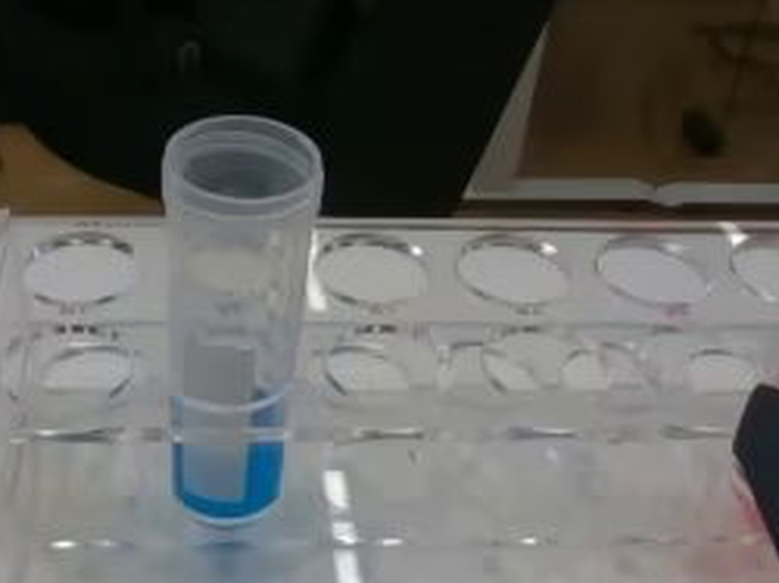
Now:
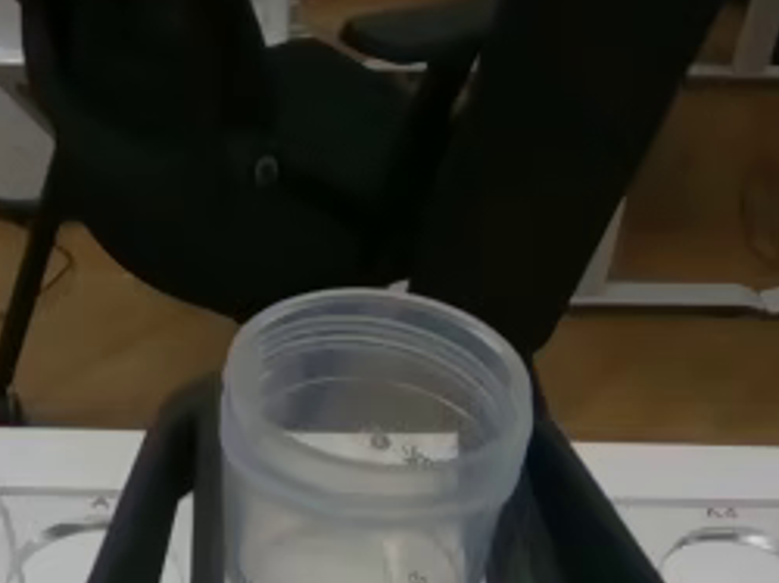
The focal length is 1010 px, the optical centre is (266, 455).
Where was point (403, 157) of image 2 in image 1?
[316, 44]
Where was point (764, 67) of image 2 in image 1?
out of view
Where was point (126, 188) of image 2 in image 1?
[58, 77]
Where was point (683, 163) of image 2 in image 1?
[592, 66]
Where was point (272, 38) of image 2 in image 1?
out of view
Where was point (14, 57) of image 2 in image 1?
out of view
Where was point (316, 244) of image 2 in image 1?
hidden
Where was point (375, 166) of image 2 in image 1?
[291, 54]
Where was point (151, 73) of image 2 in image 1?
out of view
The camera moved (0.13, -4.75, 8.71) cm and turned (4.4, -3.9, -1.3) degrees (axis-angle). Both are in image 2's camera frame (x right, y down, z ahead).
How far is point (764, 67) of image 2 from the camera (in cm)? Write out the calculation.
Match in image 1: out of view, so can't triangulate
Depth: about 229.3 cm
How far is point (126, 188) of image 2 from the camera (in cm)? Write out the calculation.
Match in image 1: (58, 77)
Lens distortion: small
With the camera's turn undone = (58, 77) rotated by (-4.4, 3.9, 1.3) degrees = (141, 163)
Disparity in y = 163 - 188 = -25 px
Pixels from centre = 163 - 455 = -292 px
Depth = (focal length * move down - pixels from centre * move ahead) / disparity = (1010 * (-4.75) - (-292) * 8.71) / (-25) = (-4797.5 - (-2543.32)) / (-25) = -2254.18 / (-25) = 90.2 cm
